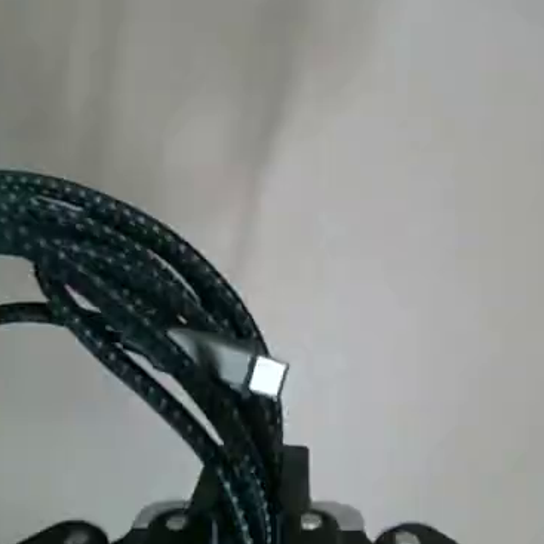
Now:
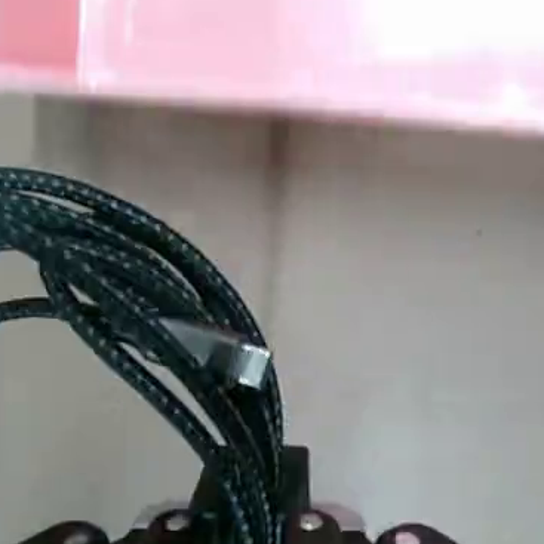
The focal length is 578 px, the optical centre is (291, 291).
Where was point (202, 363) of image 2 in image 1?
moved
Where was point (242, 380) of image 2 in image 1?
moved
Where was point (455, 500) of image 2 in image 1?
out of view
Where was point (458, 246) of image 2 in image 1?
out of view
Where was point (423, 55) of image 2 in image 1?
out of view
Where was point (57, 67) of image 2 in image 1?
out of view
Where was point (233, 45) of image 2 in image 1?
out of view
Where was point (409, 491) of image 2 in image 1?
out of view
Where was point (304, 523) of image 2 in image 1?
on the gripper
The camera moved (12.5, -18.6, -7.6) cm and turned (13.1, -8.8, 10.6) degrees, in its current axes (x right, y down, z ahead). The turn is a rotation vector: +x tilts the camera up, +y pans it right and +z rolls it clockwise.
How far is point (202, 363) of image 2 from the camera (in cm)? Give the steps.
Same point in image 1: it moved, so can't triangulate
Depth ≈ 12.9 cm
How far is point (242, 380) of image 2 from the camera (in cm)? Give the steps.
Same point in image 1: it moved, so can't triangulate
Depth ≈ 12.5 cm
